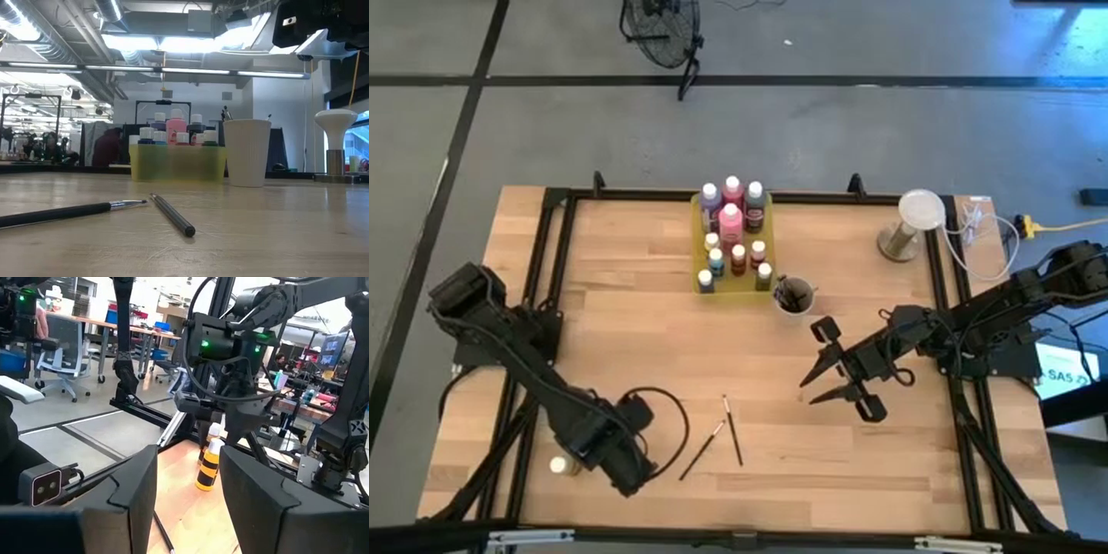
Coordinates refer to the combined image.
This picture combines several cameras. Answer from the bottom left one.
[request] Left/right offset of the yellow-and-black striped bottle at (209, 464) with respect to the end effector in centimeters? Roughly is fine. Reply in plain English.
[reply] The arm's lateral step to align the jaws with the yellow-and-black striped bottle at (209, 464) is 7 centimetres right.
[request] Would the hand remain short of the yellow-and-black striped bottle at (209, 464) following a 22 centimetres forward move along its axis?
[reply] yep
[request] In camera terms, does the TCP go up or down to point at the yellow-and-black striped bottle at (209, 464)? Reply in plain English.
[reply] Seen from the hand camera, aiming at the yellow-and-black striped bottle at (209, 464) calls for a shift down.
